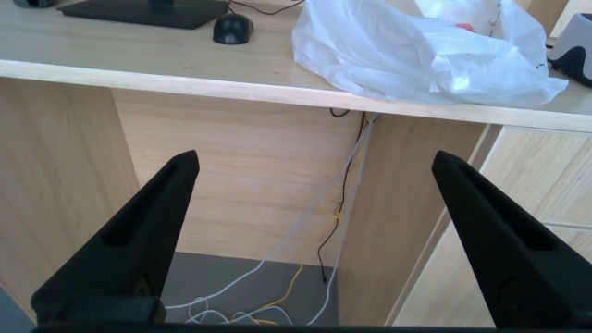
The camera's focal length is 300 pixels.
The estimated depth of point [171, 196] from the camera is 4.0 inches.
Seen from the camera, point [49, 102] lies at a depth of 27.2 inches.
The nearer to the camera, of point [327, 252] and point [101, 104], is point [101, 104].
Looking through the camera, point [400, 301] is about 21.6 inches away.
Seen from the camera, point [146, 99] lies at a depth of 35.3 inches.
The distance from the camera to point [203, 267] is 47.9 inches.
